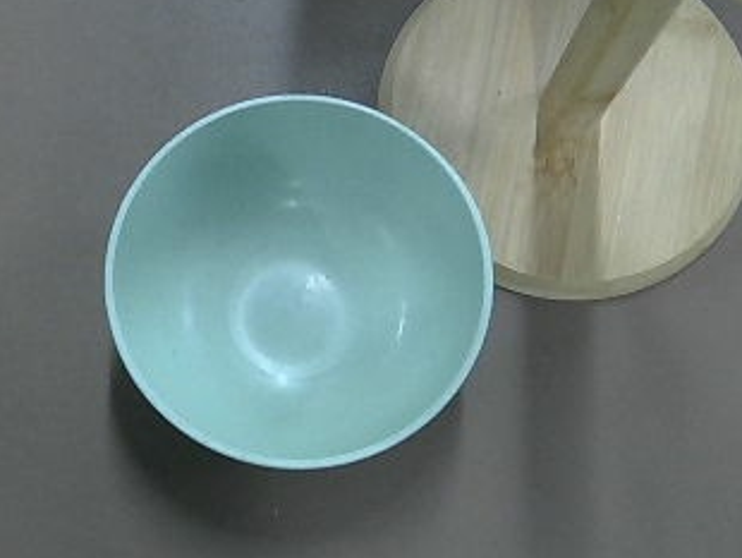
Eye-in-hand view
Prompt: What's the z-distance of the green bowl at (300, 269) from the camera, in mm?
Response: 431 mm.

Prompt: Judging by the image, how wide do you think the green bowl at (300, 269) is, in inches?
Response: 5.3 in.

